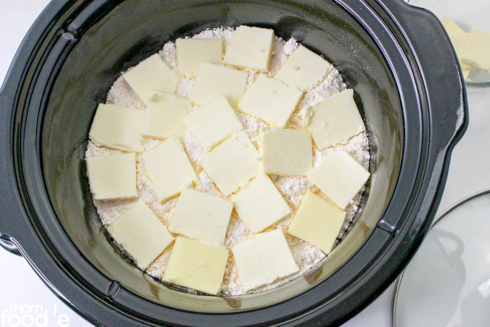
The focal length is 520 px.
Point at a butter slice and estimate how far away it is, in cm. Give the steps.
Location: (140, 234)
Edges: (123, 213), (157, 256)
Span in pixels = √((157 − 123)² + (256 − 213)²) = 55 px
Actual span ≈ 3.5 cm
Distance from the camera = focal length × actual span ÷ span in pixels = 520 × 3.5 ÷ 55 = 33.1 cm
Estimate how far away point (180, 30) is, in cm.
37.7
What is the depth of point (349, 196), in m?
0.332
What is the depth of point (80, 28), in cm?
32.3
